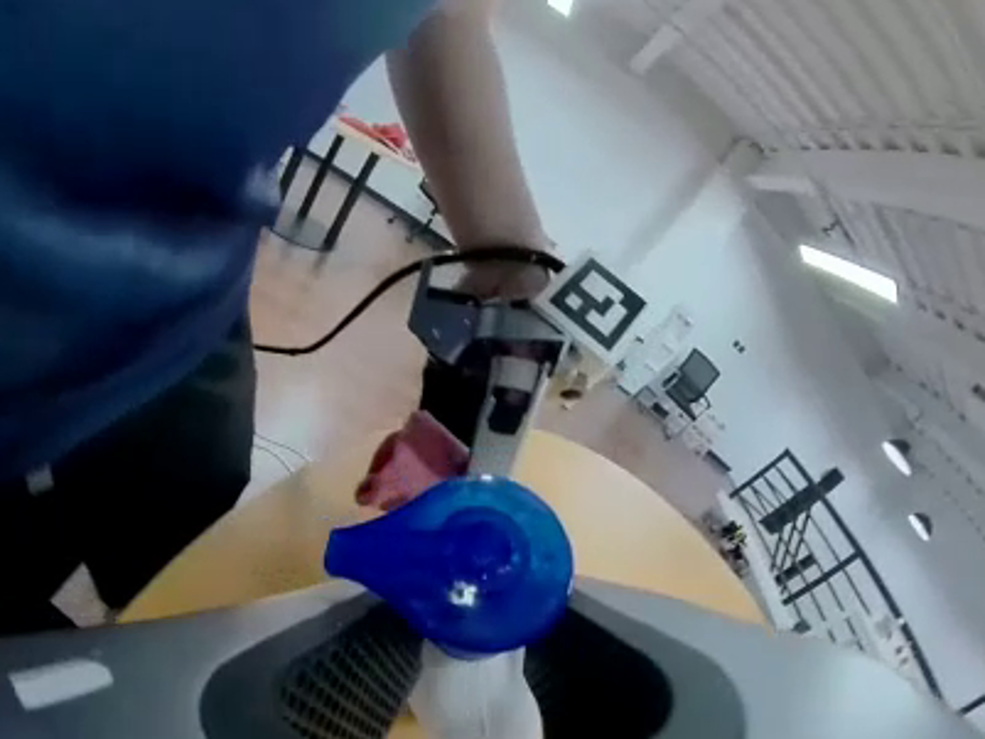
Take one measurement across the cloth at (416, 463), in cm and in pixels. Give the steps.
Actual span ≈ 7.0 cm
Edges: (371, 509), (449, 430)
Span in pixels = sqrt((449 - 371)^2 + (509 - 430)^2) = 111 px
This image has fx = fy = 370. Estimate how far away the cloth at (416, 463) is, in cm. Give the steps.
Depth = focal length * actual span / span in pixels = 370 * 7.0 / 111 = 23.3 cm
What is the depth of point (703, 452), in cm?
448.0
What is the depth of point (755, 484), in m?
3.947
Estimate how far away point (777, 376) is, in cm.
399.0
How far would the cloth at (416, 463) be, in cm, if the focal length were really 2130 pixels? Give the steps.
Depth = focal length * actual span / span in pixels = 2130 * 7.0 / 111 = 134.3 cm
